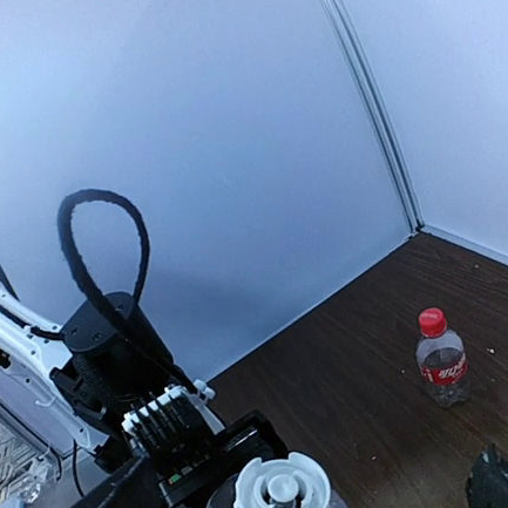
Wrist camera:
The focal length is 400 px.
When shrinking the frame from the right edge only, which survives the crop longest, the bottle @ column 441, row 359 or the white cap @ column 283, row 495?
The white cap
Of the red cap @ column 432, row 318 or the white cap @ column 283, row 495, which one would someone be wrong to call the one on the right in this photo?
The white cap
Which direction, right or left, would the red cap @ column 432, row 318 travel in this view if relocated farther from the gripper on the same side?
Right
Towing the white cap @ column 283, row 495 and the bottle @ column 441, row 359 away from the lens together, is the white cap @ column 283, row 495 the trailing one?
Yes
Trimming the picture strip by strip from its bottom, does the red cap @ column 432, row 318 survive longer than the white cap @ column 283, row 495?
Yes
